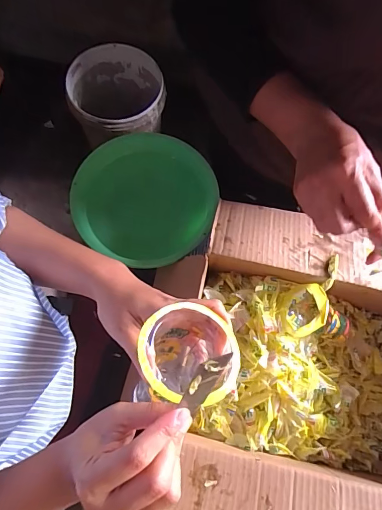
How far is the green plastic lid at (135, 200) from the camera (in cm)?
60.0
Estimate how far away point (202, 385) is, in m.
0.216
